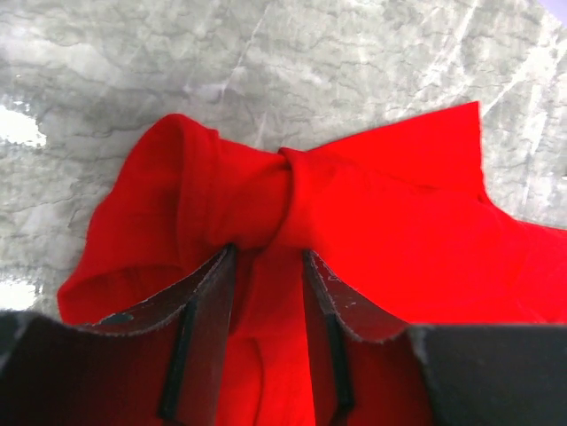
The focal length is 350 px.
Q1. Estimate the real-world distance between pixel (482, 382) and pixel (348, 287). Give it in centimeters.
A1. 7.1 cm.

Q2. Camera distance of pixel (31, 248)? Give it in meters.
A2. 0.122 m.

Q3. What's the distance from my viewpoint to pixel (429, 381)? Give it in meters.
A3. 0.031 m.

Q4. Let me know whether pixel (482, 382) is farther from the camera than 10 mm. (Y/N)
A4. Y.

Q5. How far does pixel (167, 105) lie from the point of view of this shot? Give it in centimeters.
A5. 13.3 cm.

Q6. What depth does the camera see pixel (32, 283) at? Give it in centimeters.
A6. 12.4 cm.

